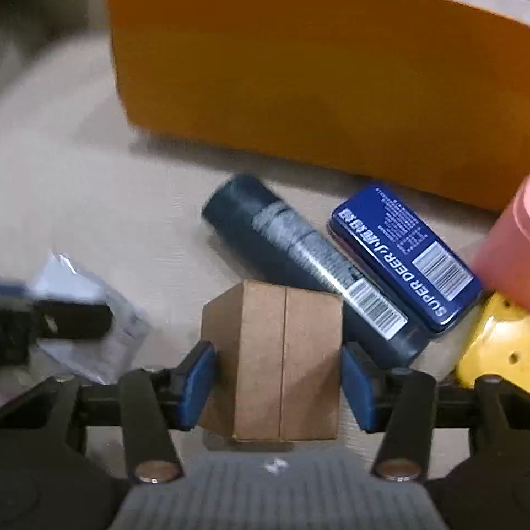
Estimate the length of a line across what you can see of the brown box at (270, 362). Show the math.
Real size ≈ 4.6 cm
Opposite edges: (268, 440), (272, 285)
Size in the image = √((272 − 268)² + (440 − 285)²) = 155 px
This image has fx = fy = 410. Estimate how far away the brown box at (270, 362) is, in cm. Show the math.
Depth = focal length × real size / size in the image = 410 × 4.6 / 155 = 12.2 cm
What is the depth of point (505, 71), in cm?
16.5
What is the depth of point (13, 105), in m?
0.33
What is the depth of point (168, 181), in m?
0.26
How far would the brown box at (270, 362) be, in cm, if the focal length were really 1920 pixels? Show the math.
Depth = focal length × real size / size in the image = 1920 × 4.6 / 155 = 57.0 cm
